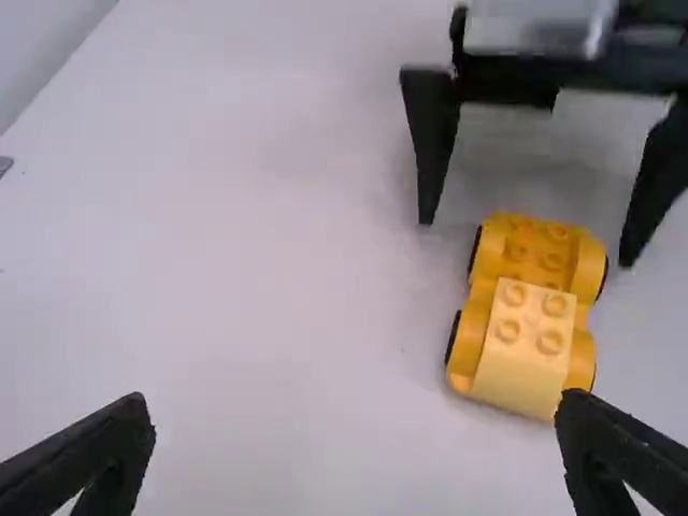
In the pointing direction, the distance still to close between the jaws and the block at (527, 344) is 63 mm.
The off-center distance of the block at (527, 344) from the gripper centerline is 68 mm to the right.
